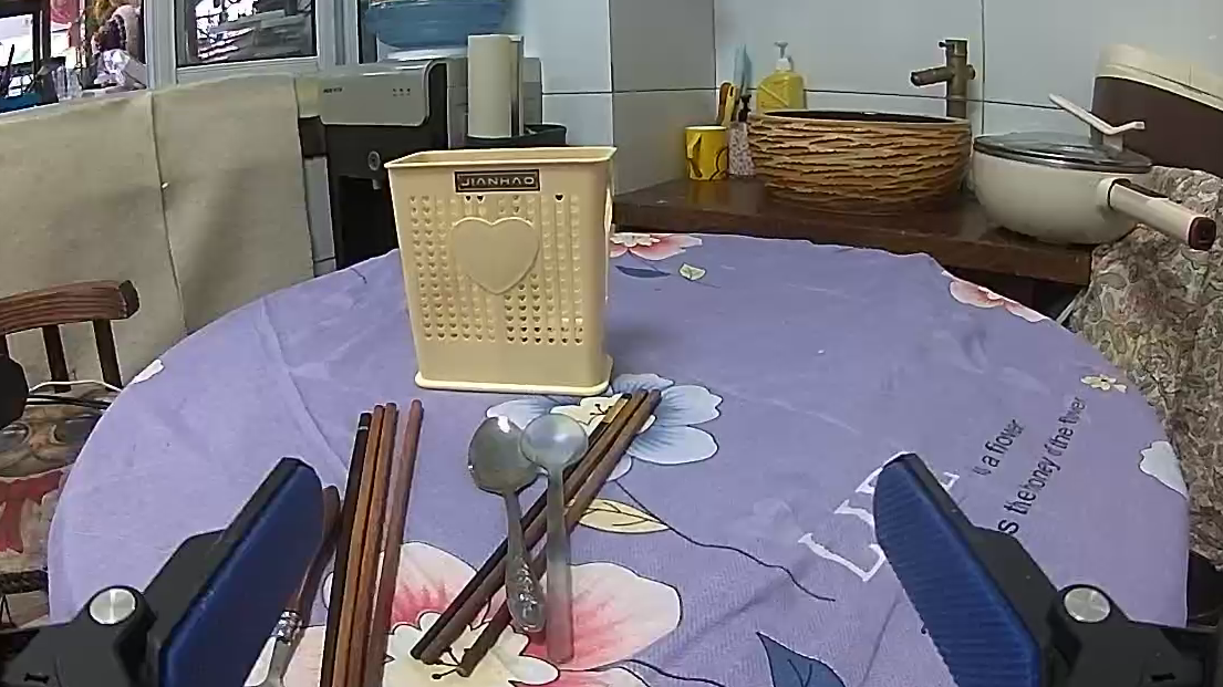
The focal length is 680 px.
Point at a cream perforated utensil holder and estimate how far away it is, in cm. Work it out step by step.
Location: (500, 230)
Endpoints: (403, 271), (607, 271)
Apparent size = 607 - 403 = 204 px
Real size ≈ 13.3 cm
Distance = focal length × real size / apparent size = 680 × 13.3 / 204 = 44.3 cm
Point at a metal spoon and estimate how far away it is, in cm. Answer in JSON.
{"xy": [500, 469], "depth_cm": 33.8}
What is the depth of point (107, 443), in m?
0.352
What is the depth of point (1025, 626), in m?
0.061
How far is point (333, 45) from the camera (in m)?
1.265
